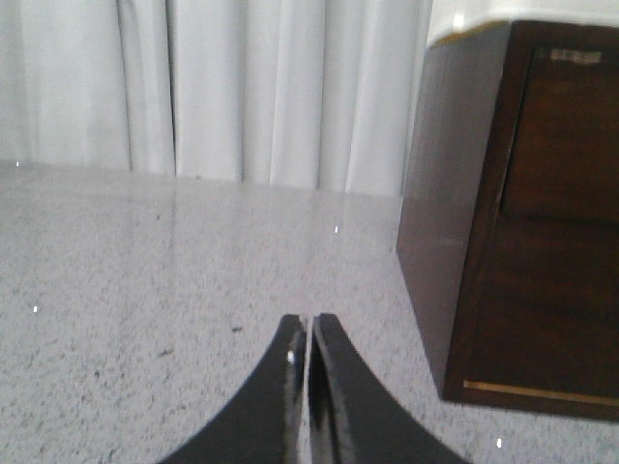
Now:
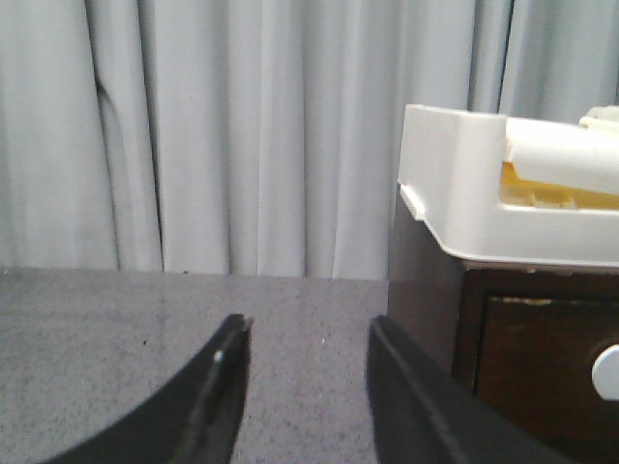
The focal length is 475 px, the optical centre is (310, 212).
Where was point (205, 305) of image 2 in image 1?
[217, 200]
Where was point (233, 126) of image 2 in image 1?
[253, 26]
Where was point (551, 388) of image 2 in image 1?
[591, 158]
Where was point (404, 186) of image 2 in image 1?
[437, 29]
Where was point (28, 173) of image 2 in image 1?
[44, 65]
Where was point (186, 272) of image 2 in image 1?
[198, 176]
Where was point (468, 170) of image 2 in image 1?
out of view
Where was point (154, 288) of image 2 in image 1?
[166, 185]
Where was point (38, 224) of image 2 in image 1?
[51, 120]
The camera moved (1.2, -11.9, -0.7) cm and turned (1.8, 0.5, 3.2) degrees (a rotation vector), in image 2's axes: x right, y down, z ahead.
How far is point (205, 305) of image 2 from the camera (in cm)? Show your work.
Same point in image 1: (217, 200)
Lens distortion: small
With the camera's turn undone = (217, 200) rotated by (-1.8, -0.5, -3.2) degrees = (213, 220)
Disparity in y = 220 - 305 = -85 px
Pixels from centre = 220 - 212 = 8 px
Depth = (focal length * move down - pixels from centre * move ahead) / disparity = (475 * (-11.9) - 8 * (-0.7)) / (-85) = (-5652.5 - (-5.6)) / (-85) = -5646.9 / (-85) = 66.4 cm
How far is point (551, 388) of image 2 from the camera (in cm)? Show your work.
Same point in image 1: (591, 158)
Lens distortion: small
With the camera's turn undone = (591, 158) rotated by (-1.8, -0.5, -3.2) degrees = (581, 158)
Disparity in y = 158 - 388 = -230 px
Pixels from centre = 158 - 212 = -54 px
Depth = (focal length * move down - pixels from centre * move ahead) / disparity = (475 * (-11.9) - (-54) * (-0.7)) / (-230) = (-5652.5 - 37.8) / (-230) = -5690.3 / (-230) = 24.7 cm
